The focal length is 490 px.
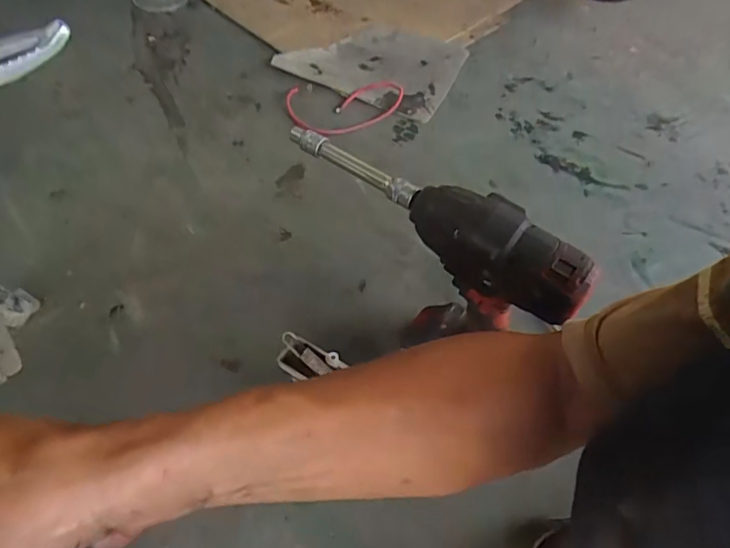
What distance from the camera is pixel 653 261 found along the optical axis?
717 mm

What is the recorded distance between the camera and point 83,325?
61.9 cm

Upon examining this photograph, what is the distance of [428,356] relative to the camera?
27.4 cm

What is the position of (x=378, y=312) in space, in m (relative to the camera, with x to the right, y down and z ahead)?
(0.018, 0.051, 0.662)

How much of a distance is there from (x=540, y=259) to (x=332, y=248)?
1.248ft

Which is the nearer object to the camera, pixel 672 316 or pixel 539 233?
pixel 672 316

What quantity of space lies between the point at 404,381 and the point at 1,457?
173 millimetres

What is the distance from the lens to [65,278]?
64.4cm

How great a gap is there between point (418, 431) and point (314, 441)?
0.183 ft

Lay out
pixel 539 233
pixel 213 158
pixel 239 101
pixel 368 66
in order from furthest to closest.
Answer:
pixel 368 66
pixel 239 101
pixel 213 158
pixel 539 233

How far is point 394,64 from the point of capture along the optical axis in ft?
3.056

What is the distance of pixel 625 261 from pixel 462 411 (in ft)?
1.848

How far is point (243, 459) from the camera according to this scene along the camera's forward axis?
0.214 metres

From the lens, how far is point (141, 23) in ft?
3.398

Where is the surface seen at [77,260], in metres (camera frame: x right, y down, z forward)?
(-0.389, -0.018, 0.664)

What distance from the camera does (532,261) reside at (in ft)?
1.251

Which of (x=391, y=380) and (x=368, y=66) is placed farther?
(x=368, y=66)

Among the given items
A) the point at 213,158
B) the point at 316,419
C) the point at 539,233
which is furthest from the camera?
the point at 213,158

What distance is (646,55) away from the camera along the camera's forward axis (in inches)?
40.90

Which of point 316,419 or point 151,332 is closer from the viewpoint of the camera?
point 316,419

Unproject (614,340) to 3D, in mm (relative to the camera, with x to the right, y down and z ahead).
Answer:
(132, 35, 261)

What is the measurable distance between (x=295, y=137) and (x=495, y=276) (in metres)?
0.245

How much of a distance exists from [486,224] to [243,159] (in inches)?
22.21
